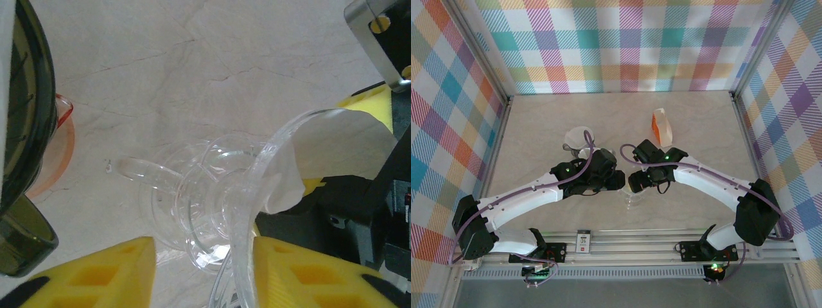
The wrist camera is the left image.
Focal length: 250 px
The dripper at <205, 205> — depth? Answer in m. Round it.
It's roughly 0.27 m from the lens.
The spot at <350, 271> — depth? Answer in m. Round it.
It's roughly 0.06 m from the lens.
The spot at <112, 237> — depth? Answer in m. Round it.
It's roughly 0.23 m from the lens.
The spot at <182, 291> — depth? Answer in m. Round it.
It's roughly 0.25 m from the lens.
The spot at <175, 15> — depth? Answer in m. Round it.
It's roughly 0.26 m from the lens.
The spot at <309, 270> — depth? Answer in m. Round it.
It's roughly 0.07 m from the lens.
